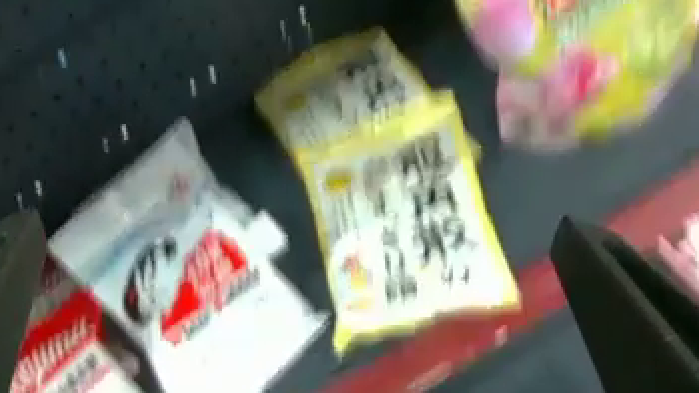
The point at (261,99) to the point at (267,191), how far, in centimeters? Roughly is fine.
10 centimeters

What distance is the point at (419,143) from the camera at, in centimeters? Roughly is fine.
54 centimeters

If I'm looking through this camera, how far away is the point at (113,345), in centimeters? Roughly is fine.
49 centimeters

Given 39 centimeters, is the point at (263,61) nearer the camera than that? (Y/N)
N

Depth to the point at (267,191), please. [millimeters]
574 millimeters

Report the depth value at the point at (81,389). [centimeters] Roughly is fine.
47 centimeters

